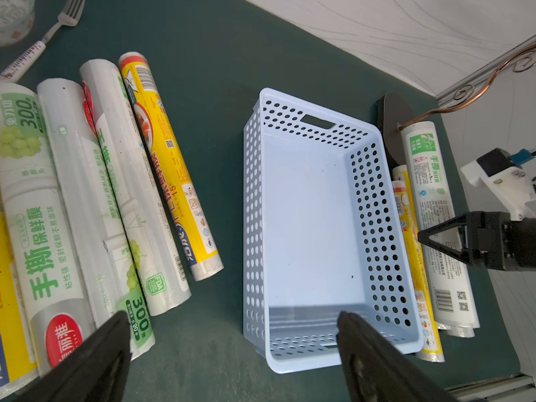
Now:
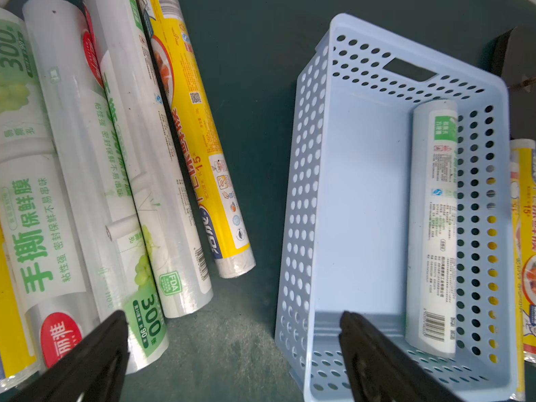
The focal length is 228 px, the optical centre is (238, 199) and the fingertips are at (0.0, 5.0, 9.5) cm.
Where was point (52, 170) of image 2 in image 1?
[57, 201]
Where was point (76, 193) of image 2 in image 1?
[77, 217]
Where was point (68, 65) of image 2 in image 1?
[72, 124]
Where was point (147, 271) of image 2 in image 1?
[135, 277]
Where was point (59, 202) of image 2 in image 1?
[62, 225]
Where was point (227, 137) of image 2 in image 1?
[194, 171]
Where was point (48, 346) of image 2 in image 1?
[53, 345]
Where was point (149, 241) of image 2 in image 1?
[137, 252]
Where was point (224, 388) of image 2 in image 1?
[205, 386]
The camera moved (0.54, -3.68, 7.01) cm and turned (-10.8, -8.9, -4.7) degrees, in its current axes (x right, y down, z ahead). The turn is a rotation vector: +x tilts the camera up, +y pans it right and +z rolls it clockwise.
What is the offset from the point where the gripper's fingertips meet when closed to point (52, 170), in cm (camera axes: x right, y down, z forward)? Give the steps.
In image 1: (57, 201)
Lens distortion: small
Corrected for the turn = (57, 201) rotated by (10.8, 8.9, 4.7) degrees = (108, 147)
Disparity in x = 108 − 52 = 56 px
Pixels from centre = 108 − 238 = -130 px
Depth = (focal length × move right − pixels from centre × move ahead) / disparity = (228 × 0.54 − (-130) × 7.01) / 56 = (123.12 − (-911.3)) / 56 = 1034.42 / 56 = 18.5 cm
Right of the camera ≈ -15.1 cm
Down from the camera ≈ -2.1 cm
Offset = (right, down, depth) − fingertips = (-15.1, -2.1, 18.5) − (0.0, 5.0, 9.5) = (-15.1, -7.1, 9.0) cm
Between the fingers? no
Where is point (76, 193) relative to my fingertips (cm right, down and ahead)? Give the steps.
In image 1: (77, 217)
Lens distortion: small
Corrected for the turn = (77, 217) rotated by (10.8, 8.9, 4.7) degrees = (125, 163)
Disparity in x = 125 − 76 = 49 px
Pixels from centre = 125 − 238 = -113 px
Depth = (focal length × move right − pixels from centre × move ahead) / disparity = (228 × 0.54 − (-113) × 7.01) / 49 = (123.12 − (-792.13)) / 49 = 915.25 / 49 = 18.7 cm
Right of the camera = (x − centre x) × depth / focal length = (76 − 238) × 18.7 / 228 = -13.3 cm
Down from the camera = (y − centre y) × depth / focal length = (193 − 199) × 18.7 / 228 = -0.5 cm
Offset = (right, down, depth) − fingertips = (-13.3, -0.5, 18.7) − (0.0, 5.0, 9.5) = (-13.3, -5.5, 9.2) cm
Between the fingers? no
